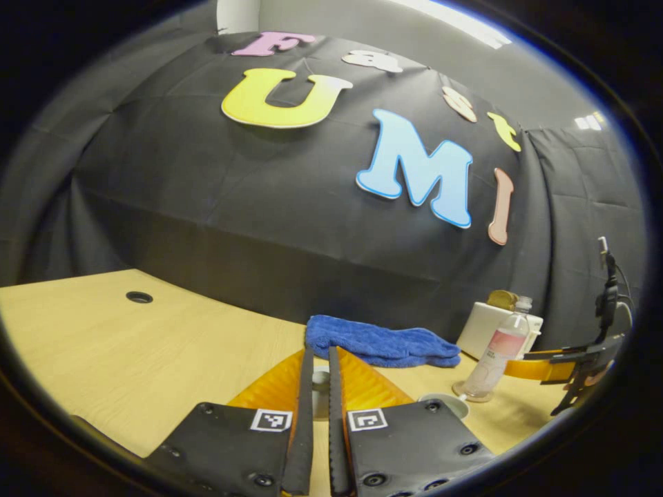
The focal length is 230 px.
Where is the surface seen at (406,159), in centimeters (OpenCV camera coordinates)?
(21.4, -28.6, 55.1)

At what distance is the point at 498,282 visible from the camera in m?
0.612

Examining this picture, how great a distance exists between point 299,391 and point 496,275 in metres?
0.802

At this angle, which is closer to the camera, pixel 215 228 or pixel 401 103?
pixel 215 228

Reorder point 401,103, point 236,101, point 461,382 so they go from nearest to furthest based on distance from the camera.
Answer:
point 461,382
point 236,101
point 401,103

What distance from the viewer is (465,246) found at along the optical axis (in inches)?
22.79

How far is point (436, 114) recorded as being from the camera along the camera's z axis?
60.3 centimetres

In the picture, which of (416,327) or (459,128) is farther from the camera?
(459,128)

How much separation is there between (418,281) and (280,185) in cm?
44.3

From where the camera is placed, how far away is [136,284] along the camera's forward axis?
341mm

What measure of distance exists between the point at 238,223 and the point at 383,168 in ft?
1.303

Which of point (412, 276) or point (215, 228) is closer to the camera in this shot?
point (215, 228)

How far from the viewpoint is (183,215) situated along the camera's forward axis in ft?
1.432

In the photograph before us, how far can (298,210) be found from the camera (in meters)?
0.493

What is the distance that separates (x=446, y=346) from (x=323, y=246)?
40.8 cm

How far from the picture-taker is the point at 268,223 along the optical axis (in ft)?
1.573

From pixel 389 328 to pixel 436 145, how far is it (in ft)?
2.110

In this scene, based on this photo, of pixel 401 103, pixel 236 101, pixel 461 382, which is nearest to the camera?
pixel 461 382

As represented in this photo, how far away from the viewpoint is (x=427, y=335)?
499 millimetres

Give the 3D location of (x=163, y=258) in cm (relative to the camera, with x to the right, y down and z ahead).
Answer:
(-42.0, 2.5, 43.6)

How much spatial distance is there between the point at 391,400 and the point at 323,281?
442 millimetres

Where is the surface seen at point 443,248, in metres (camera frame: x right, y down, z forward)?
(0.313, -0.001, 0.563)

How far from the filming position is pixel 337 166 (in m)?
0.514
